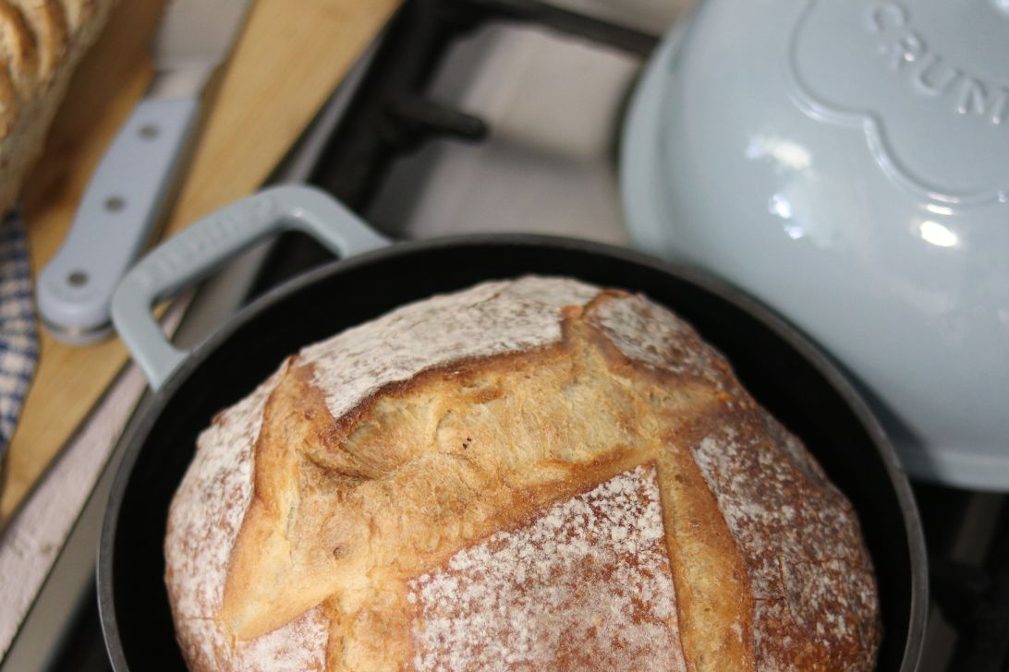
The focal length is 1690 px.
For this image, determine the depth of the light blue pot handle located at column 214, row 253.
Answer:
Approximately 23.5 inches
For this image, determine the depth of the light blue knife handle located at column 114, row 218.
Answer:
Approximately 25.2 inches
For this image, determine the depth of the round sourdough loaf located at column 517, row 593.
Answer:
Approximately 19.8 inches
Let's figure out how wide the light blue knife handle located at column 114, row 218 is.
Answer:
Approximately 1.1 inches
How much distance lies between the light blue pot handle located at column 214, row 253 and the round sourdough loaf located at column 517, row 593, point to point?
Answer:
Approximately 7.2 inches
